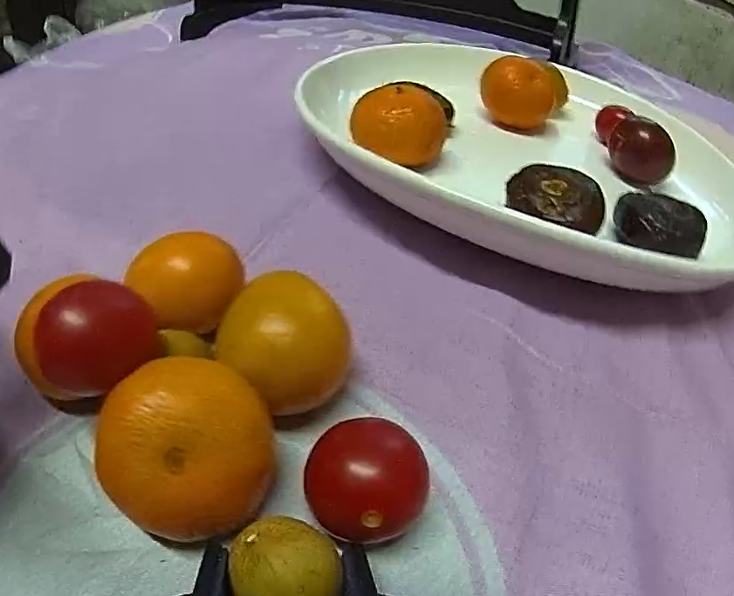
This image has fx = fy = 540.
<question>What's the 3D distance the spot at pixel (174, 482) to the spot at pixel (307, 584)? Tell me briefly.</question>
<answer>Straight line: 0.035 m.</answer>
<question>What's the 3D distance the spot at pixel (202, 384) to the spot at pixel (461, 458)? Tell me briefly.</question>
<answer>Straight line: 0.074 m.</answer>
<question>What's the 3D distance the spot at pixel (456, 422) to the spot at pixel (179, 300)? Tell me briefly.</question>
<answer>Straight line: 0.090 m.</answer>
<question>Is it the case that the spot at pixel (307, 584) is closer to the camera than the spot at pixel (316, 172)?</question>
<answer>yes</answer>
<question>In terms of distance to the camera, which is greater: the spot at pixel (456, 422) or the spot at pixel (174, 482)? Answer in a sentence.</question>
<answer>The spot at pixel (456, 422) lies farther out.</answer>
